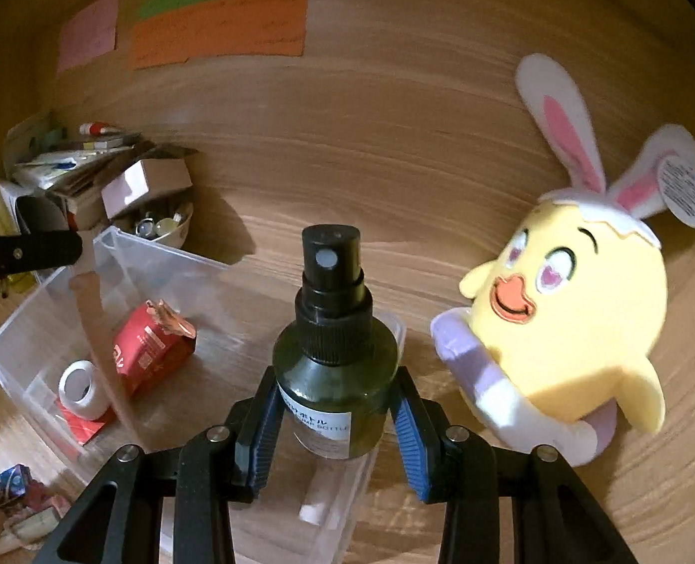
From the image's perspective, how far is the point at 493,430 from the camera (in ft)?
0.47

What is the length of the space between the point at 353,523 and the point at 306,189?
0.861 ft

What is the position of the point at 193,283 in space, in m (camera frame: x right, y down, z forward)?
(-0.116, 0.000, 0.212)

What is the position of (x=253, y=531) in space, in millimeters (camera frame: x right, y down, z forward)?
(-54, 147, 131)

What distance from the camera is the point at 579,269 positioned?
13.2 cm

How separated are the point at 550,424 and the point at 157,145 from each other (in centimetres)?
40.3

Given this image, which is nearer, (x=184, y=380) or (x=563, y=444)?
(x=563, y=444)

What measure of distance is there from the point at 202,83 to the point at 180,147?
0.07 meters

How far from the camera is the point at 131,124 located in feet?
0.86

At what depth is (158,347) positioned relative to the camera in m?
0.19

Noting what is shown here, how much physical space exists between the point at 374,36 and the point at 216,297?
0.24m

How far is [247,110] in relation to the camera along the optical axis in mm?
241

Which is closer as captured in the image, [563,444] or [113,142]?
[563,444]

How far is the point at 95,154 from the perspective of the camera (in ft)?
0.66

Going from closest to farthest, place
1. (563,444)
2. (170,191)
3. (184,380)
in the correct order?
(563,444) → (184,380) → (170,191)

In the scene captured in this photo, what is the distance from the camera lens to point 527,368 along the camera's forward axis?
5.76 inches

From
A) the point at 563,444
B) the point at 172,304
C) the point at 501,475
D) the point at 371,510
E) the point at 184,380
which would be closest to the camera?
the point at 501,475

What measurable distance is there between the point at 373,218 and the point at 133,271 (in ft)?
0.75

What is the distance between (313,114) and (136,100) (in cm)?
21.6

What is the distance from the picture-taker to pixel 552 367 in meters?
0.14

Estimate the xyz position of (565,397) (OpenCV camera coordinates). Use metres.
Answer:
(0.123, 0.062, 0.131)

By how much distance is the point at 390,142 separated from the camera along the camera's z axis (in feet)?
0.77
